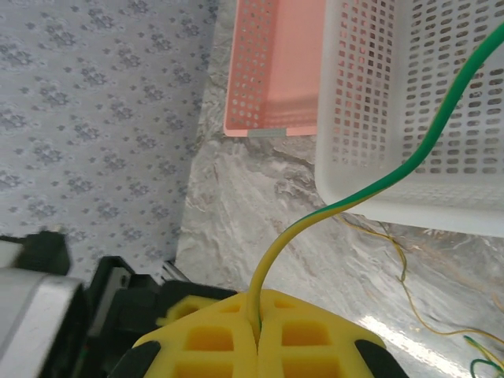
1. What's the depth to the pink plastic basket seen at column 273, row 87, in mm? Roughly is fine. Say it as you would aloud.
five hundred thirty-seven millimetres
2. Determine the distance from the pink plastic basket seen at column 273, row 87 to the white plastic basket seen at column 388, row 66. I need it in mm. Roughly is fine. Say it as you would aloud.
two hundred nineteen millimetres
